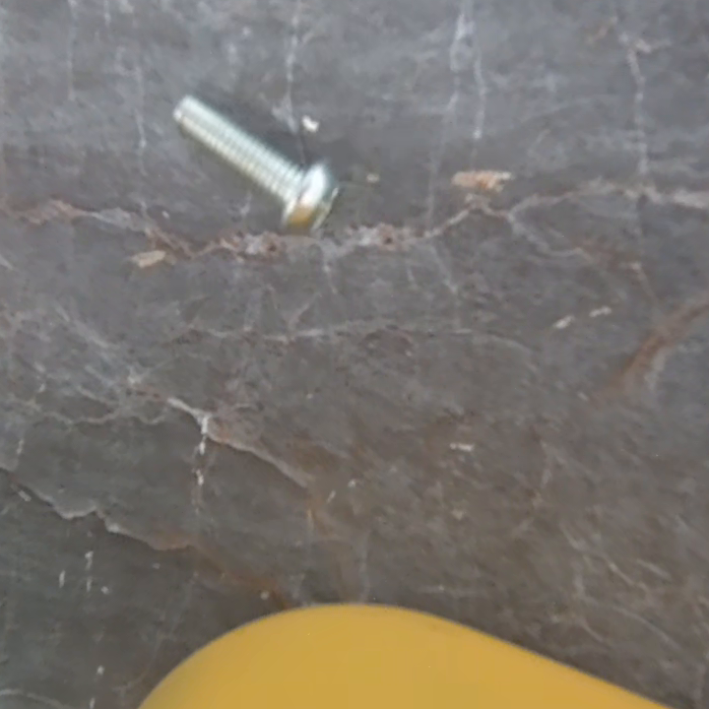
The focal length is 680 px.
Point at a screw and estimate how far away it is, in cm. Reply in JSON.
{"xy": [306, 187], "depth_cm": 9.5}
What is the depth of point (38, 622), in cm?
11.2
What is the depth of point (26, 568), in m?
0.111
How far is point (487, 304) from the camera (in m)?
0.092
